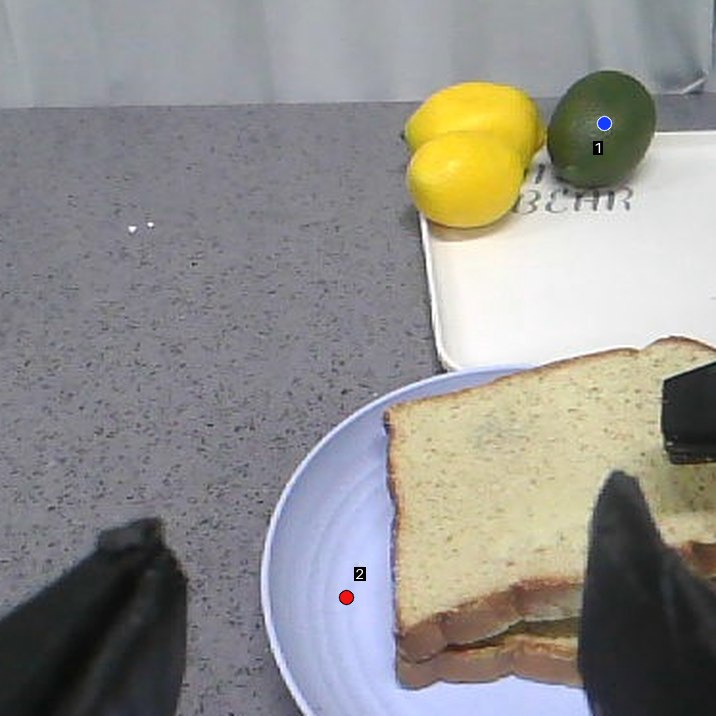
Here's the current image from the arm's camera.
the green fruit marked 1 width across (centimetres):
6
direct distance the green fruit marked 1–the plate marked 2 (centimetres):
36
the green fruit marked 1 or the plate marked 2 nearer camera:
plate
